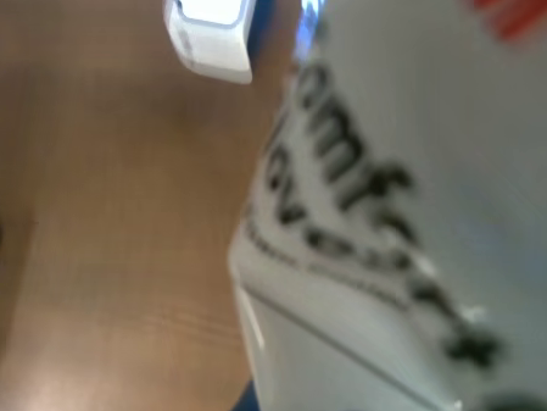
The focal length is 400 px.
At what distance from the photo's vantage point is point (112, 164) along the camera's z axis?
1.507ft

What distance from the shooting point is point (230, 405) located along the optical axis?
1.209ft

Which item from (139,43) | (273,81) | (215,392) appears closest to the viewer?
(215,392)

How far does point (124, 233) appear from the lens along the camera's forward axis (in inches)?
17.16

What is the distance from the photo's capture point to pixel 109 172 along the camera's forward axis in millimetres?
458

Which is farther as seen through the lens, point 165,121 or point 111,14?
point 111,14

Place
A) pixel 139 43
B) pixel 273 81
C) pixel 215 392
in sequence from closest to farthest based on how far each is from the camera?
pixel 215 392, pixel 273 81, pixel 139 43

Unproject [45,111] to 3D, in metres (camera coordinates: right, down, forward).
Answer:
(-0.270, -0.112, 0.500)

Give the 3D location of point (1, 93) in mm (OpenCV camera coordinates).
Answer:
(-333, -139, 523)

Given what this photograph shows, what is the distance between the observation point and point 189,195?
1.400 feet

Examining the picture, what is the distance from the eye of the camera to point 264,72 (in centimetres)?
43.8

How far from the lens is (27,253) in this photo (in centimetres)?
46.0

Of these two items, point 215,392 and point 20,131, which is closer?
point 215,392

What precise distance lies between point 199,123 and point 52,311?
0.250 m

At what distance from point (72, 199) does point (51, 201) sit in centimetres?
2.6

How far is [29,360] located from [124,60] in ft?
1.130

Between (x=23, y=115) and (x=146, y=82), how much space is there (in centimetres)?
16.1

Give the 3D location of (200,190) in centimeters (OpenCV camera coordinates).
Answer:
(-7.5, -1.5, 42.5)

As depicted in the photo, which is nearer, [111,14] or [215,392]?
[215,392]

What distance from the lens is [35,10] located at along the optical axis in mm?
542

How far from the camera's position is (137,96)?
0.472m

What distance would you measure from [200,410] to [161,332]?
0.083m

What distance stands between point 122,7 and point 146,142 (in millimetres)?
187
